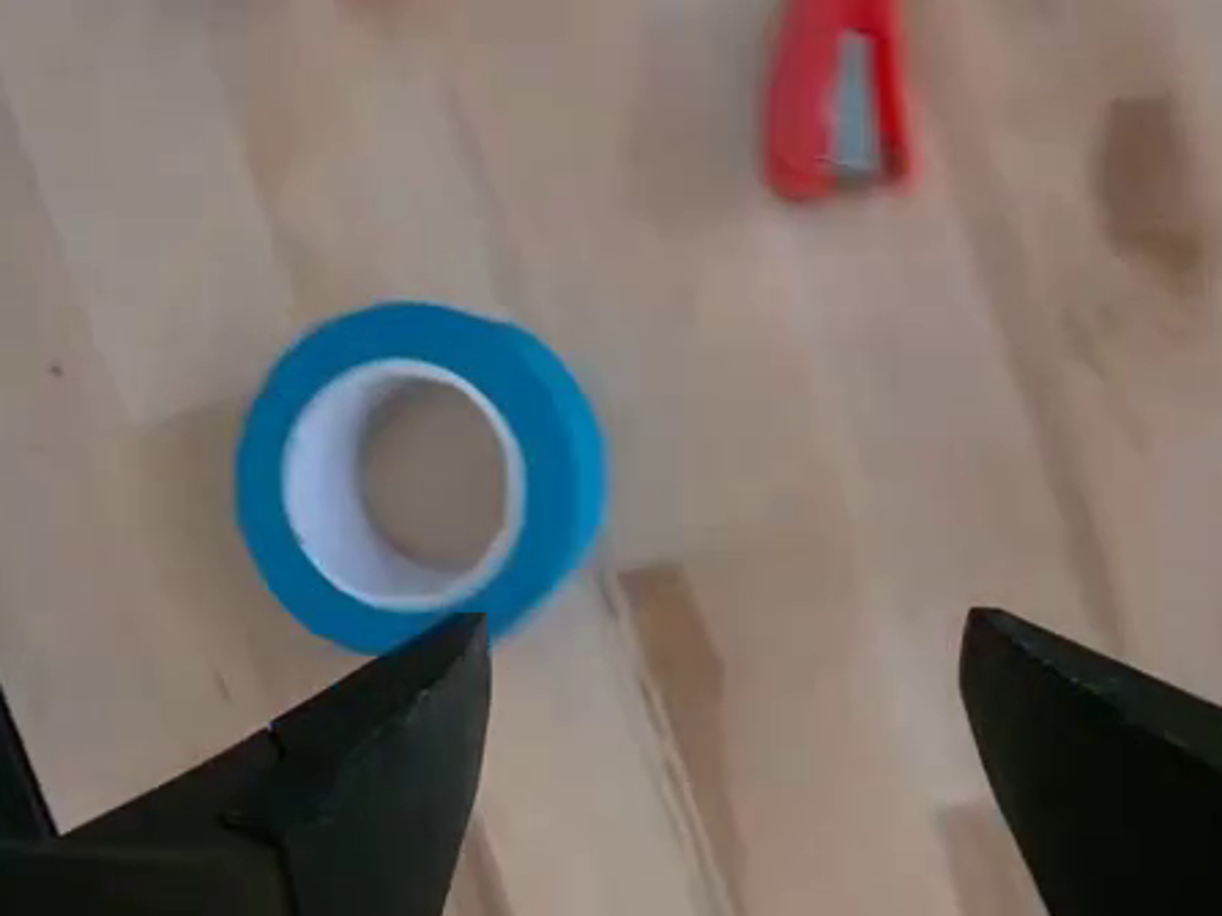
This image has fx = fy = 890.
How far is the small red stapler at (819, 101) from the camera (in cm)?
14.4
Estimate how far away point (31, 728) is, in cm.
19.6
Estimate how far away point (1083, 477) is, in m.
0.16
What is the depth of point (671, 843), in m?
0.18
